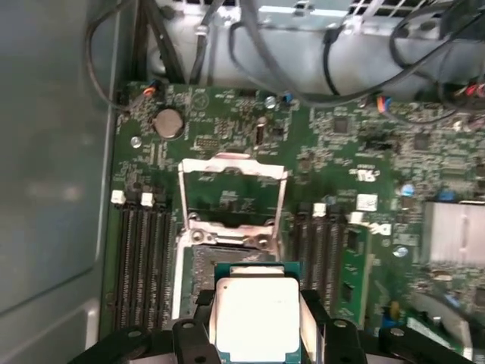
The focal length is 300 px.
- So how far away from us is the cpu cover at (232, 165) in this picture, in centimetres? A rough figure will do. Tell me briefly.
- The distance between the lens and the cpu cover at (232, 165) is 21 cm.
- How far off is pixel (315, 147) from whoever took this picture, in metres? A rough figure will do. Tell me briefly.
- The z-distance from the camera to pixel (315, 147) is 0.21 m.
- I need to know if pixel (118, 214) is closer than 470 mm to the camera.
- yes
